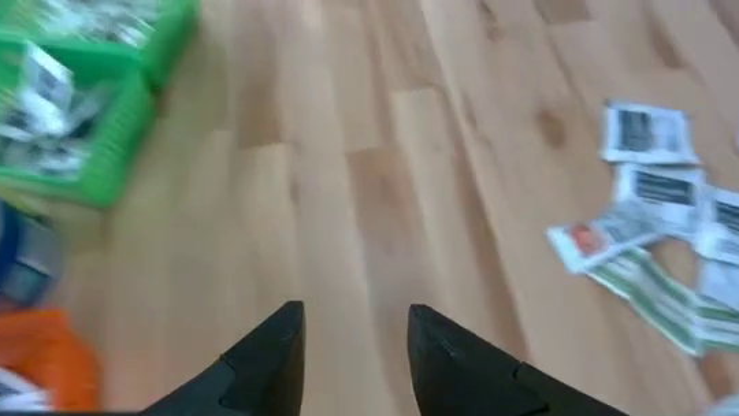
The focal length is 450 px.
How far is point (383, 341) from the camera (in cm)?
27.2
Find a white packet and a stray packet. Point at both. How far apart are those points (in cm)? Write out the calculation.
White packet: pixel (646, 130), depth ≈ 31.0 cm
Stray packet: pixel (591, 241), depth ≈ 28.4 cm
Gap across the image ≈ 9.7 cm
Depth gap = 31.0 - 28.4 = 2.6 cm
Total distance = sqrt(gap across the image^2 + depth gap^2) = sqrt(9.7^2 + 2.6^2) = 10.0 cm
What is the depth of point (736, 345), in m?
0.250
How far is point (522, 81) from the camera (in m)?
0.340
